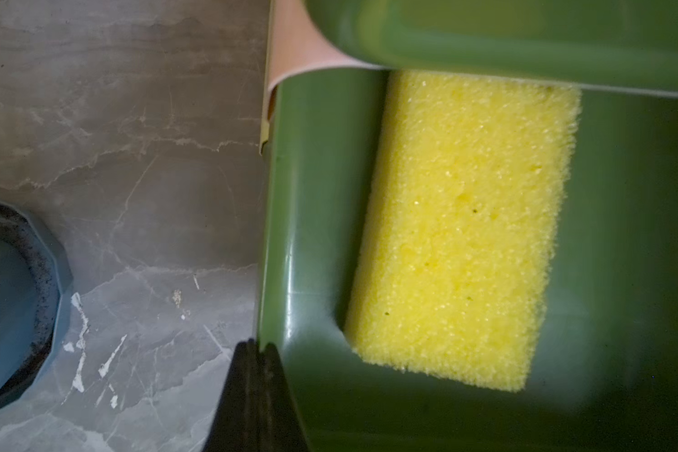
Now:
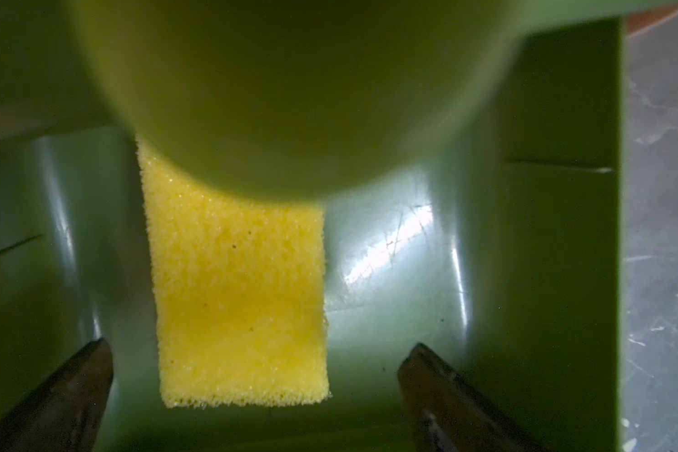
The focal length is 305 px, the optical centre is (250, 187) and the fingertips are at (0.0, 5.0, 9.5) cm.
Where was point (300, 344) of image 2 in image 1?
[511, 325]
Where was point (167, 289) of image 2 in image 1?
[402, 238]
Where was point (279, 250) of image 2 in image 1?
[512, 225]
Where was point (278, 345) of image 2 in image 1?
[490, 321]
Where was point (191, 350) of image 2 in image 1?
[408, 306]
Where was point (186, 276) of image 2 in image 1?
[423, 230]
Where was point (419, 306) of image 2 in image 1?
[588, 325]
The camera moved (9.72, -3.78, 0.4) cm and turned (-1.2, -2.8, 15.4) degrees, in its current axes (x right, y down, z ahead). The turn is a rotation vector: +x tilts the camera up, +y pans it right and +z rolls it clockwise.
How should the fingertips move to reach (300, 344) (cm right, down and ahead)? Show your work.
Same point in image 1: (511, 325)
Lens distortion: small
Corrected for the turn = (511, 325) rotated by (1.2, 2.8, -15.4) degrees = (564, 245)
Disparity in x = 564 − 300 = 264 px
Pixels from centre = 564 − 250 = 314 px
Depth = (focal length × move right − pixels from centre × move ahead) ÷ disparity = (305 × 9.72 − 314 × 0.4) ÷ 264 = (2964.6 − 125.6) ÷ 264 = 2839 ÷ 264 = 10.8 cm
Right of the camera ≈ 1.7 cm
Down from the camera ≈ 5.1 cm
From the fingertips = (right, down, depth) − fingertips = (1.7, 5.1, 10.8) − (0.0, 5.0, 9.5) = (1.7, 0.1, 1.3) cm
If I closed now, would that point be between the fingertips? maybe
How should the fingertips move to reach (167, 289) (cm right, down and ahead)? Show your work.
Same point in image 1: (402, 238)
Lens distortion: small
Corrected for the turn = (402, 238) rotated by (1.2, 2.8, -15.4) degrees = (428, 188)
Disparity in x = 428 − 167 = 261 px
Pixels from centre = 428 − 250 = 178 px
Depth = (focal length × move right − pixels from centre × move ahead) ÷ disparity = (305 × 9.72 − 178 × 0.4) ÷ 261 = (2964.6 − 71.2) ÷ 261 = 2893.4 ÷ 261 = 11.1 cm
Right of the camera ≈ -3.0 cm
Down from the camera ≈ 3.5 cm
From the fingertips = (right, down, depth) − fingertips = (-3.0, 3.5, 11.1) − (0.0, 5.0, 9.5) = (-3.0, -1.5, 1.6) cm
If I closed now, would that point be between the fingertips? no
